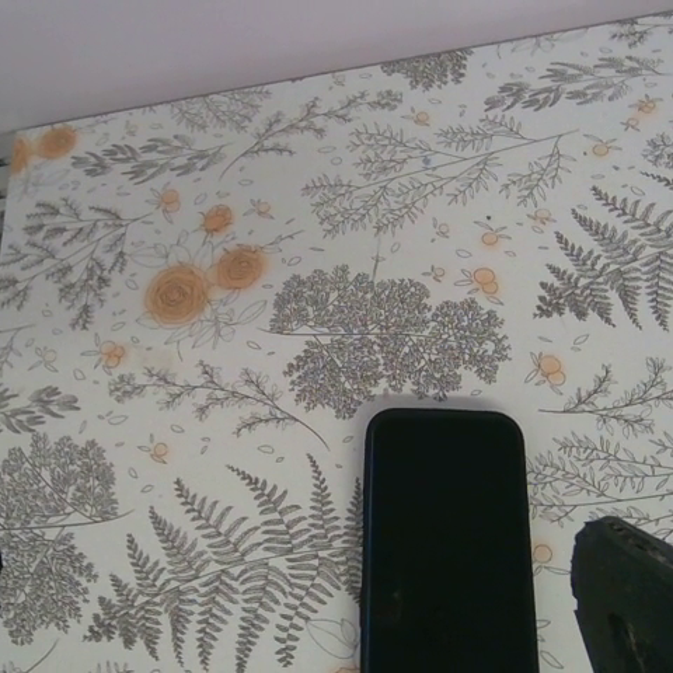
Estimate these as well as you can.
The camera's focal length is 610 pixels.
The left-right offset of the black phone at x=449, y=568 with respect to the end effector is 7.7 centimeters right.
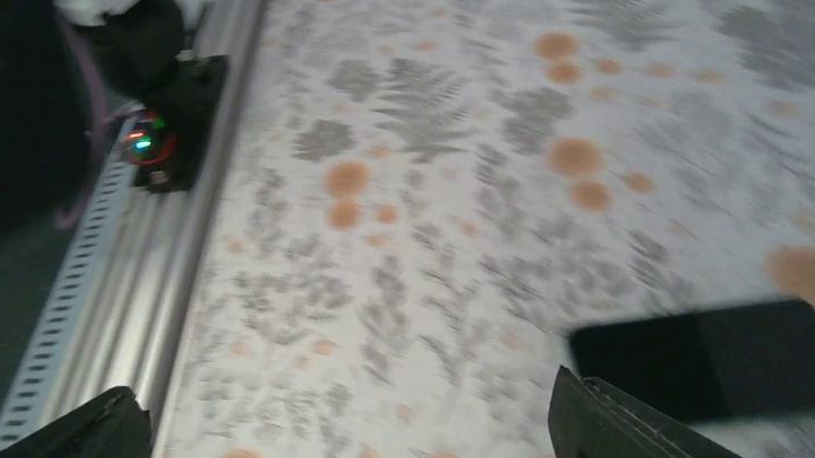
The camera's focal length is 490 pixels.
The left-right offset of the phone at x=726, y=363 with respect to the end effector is 22.2 centimeters right.
